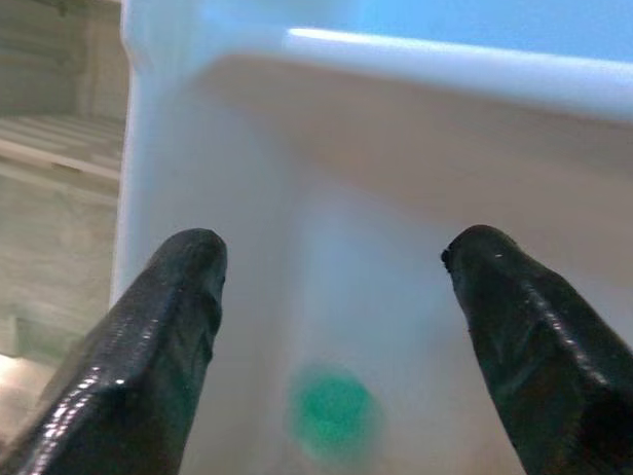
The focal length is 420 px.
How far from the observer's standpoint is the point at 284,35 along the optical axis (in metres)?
0.108

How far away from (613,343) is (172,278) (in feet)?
0.232

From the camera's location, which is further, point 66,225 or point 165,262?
point 66,225

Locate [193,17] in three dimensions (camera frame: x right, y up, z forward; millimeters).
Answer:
(-35, 62, 114)

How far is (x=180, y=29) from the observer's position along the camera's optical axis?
0.377 ft

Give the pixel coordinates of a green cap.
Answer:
(333, 411)

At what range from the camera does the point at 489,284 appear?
3.25 inches

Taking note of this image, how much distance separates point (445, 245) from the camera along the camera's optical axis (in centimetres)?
11.2

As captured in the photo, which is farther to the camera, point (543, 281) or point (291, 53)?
point (291, 53)

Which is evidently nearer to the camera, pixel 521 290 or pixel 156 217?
pixel 521 290

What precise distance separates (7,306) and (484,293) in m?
0.520

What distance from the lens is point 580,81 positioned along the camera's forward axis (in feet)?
0.246

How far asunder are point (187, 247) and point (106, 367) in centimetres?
3.3

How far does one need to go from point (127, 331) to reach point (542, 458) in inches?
2.66

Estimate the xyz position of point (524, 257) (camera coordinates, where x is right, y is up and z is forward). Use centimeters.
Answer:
(4.1, -0.4, 8.1)

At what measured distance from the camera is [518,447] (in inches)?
2.84

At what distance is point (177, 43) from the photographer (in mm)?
116

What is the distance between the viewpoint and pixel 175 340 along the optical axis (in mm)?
63
